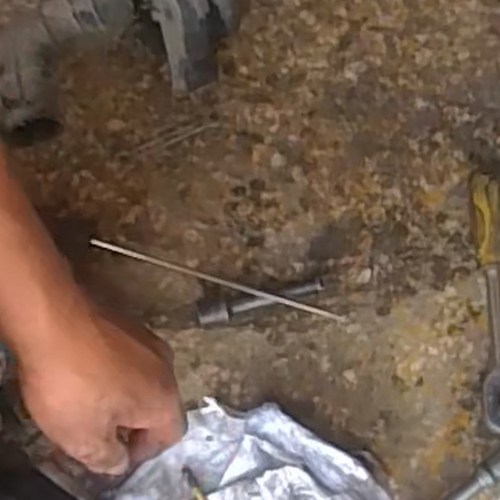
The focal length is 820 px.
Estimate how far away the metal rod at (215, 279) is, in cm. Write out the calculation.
Opposite edges: (89, 239), (347, 319)
Physical span: about 24.6 cm
Apparent span = sqrt((347 - 89)^2 + (319 - 239)^2) = 270 px
Distance = focal length * physical span / apparent span = 820 * 24.6 / 270 = 74.7 cm
